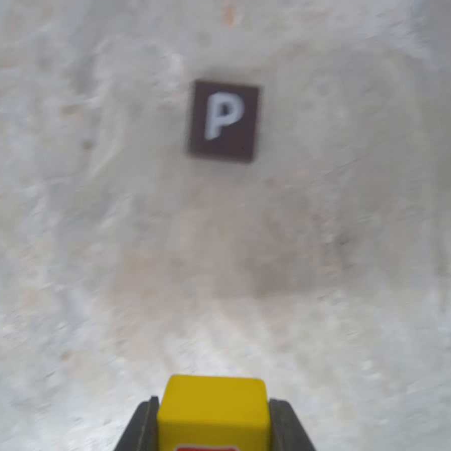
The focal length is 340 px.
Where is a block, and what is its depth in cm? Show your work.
Position in the image: (213, 414)
Edge pixels: (158, 441), (270, 441)
Apparent size = 270 - 158 = 112 px
Actual size ≈ 2.5 cm
Depth = focal length * actual size / apparent size = 340 * 2.5 / 112 = 7.6 cm
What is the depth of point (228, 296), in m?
0.16
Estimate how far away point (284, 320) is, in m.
0.16
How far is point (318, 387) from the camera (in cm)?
16.3
